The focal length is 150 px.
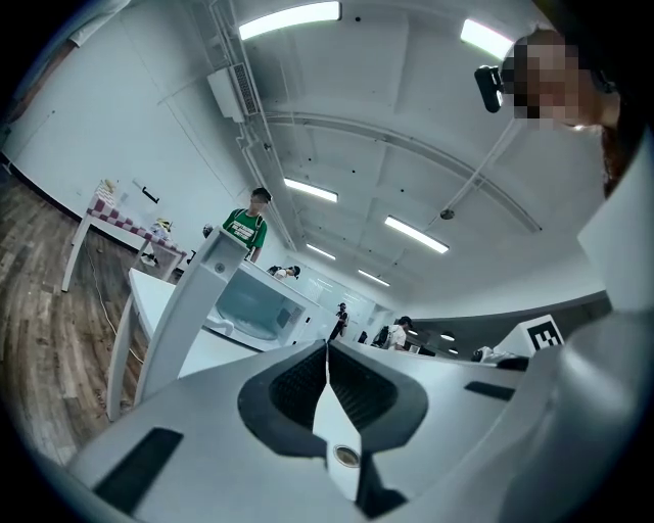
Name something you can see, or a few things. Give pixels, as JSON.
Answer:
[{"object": "open door", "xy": [179, 307]}]

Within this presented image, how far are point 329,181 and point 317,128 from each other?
1.32m

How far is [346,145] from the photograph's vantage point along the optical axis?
2.38 metres

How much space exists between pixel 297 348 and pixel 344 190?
379.4 centimetres

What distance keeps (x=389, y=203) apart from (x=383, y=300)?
3.58 meters

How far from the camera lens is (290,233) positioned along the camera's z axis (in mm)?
5616

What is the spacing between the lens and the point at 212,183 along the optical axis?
2.44 metres

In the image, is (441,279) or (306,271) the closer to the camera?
(441,279)

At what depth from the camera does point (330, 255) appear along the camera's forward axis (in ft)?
19.27

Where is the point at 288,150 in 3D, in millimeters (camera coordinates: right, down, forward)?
(-912, -2570, 2982)

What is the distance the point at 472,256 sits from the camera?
2.75 meters

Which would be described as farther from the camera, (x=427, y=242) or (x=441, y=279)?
(x=441, y=279)

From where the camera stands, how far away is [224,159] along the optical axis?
2413 mm

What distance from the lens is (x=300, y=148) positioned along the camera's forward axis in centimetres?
282.2

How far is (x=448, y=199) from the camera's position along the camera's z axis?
7.352ft

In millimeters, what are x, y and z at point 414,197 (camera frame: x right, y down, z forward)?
(1668, -1287, 2646)

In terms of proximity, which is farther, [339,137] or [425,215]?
[425,215]

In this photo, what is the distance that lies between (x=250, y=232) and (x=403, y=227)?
7.555 feet
